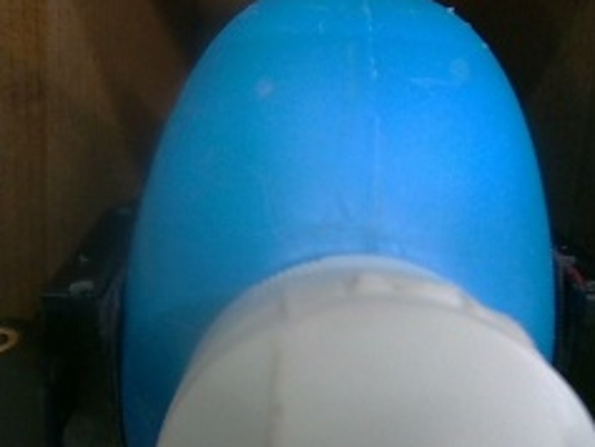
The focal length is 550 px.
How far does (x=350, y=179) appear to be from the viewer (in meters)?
0.07

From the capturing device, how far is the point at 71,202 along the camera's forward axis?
86 mm

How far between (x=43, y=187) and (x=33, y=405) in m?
0.03

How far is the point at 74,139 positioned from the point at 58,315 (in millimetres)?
29

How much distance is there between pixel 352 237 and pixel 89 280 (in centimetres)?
3.8

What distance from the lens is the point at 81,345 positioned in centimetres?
7.4

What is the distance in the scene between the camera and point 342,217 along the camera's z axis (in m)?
0.07

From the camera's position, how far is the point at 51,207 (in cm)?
7.9

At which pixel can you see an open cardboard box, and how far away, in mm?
(38, 86), 72 mm

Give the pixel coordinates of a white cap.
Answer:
[380,398]

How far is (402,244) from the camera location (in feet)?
0.24

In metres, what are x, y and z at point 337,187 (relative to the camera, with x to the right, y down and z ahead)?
(0.005, -0.005, 0.073)

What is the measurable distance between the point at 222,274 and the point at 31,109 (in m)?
0.03

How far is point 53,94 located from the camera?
7.7 cm

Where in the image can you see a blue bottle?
[350, 172]

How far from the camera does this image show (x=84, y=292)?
7.3cm

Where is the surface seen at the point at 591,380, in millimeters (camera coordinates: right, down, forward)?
(40, 21, 78)
